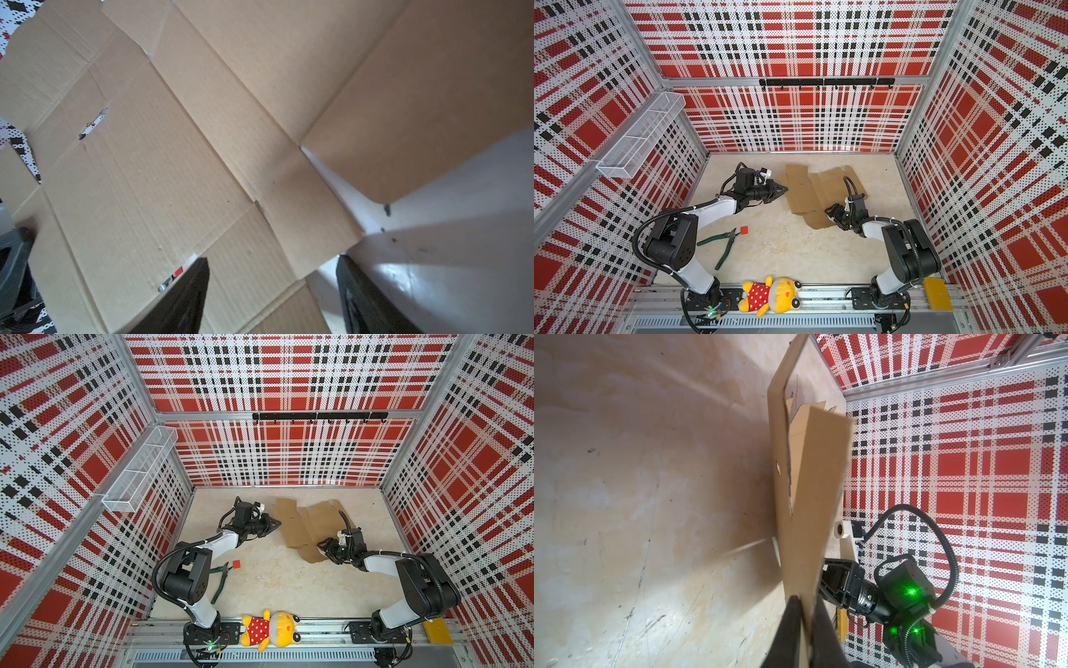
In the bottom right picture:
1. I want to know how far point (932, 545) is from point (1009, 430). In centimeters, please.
38.1 centimeters
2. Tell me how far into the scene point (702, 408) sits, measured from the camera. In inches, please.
7.6 inches
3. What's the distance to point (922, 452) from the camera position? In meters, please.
0.638 meters
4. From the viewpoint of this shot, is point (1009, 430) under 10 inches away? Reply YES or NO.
NO
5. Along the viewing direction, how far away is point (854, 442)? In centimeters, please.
73.7 centimeters
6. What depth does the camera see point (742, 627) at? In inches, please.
10.0 inches
